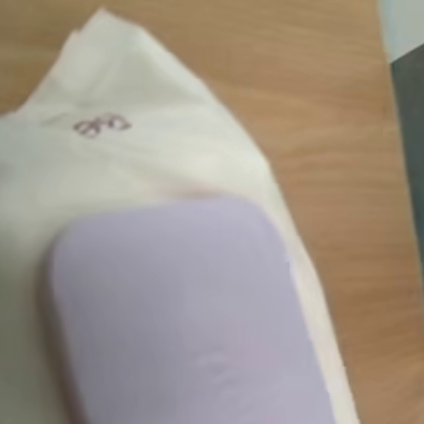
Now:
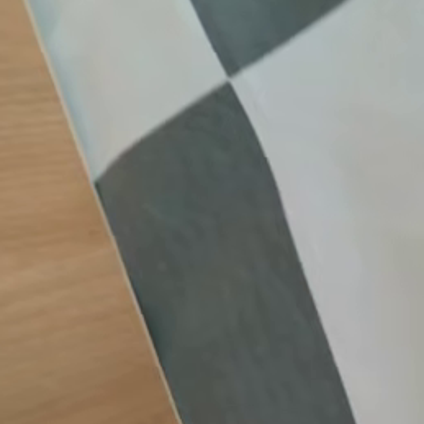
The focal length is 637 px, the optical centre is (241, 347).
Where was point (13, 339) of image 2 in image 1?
[324, 183]
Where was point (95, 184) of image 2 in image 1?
[392, 65]
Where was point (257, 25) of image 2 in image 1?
out of view
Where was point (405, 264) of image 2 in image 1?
out of view
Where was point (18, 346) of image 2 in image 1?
[326, 190]
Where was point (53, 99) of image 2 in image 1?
out of view
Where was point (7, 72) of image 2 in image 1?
out of view
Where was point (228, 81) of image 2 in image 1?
out of view
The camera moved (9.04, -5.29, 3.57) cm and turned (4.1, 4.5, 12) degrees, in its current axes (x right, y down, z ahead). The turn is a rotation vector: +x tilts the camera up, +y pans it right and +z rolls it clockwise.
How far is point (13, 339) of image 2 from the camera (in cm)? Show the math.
In image 1: (324, 183)
Lens distortion: small
Corrected for the turn = (324, 183) rotated by (-4.1, -4.5, -12) degrees = (243, 223)
Parallax in x = 243 - 13 = 230 px
Pixels from centre = 243 - 241 = 2 px
Depth = (focal length × move right - pixels from centre × move ahead) / parallax = (637 × 9.04 - 2 × 3.57) / 230 = (5758.48 - 7.14) / 230 = 5751.34 / 230 = 25.0 cm
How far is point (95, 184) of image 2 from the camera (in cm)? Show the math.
In image 1: (392, 65)
Lens distortion: small
Corrected for the turn = (392, 65) rotated by (-4.1, -4.5, -12) degrees = (282, 102)
Parallax in x = 282 - 95 = 187 px
Pixels from centre = 282 - 241 = 41 px
Depth = (focal length × move right - pixels from centre × move ahead) / parallax = (637 × 9.04 - 41 × 3.57) / 187 = (5758.48 - 146.37) / 187 = 5612.11 / 187 = 30.0 cm
